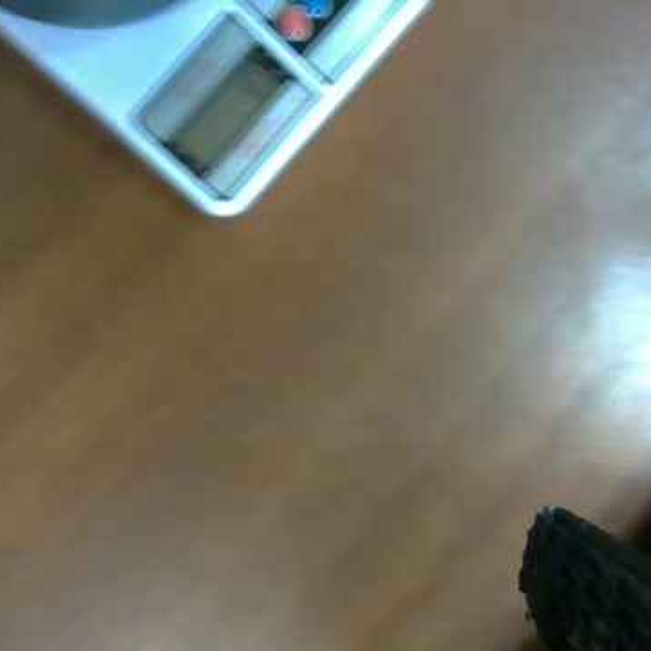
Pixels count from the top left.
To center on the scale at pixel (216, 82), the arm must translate left.
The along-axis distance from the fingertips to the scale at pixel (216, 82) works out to 21.7 centimetres.
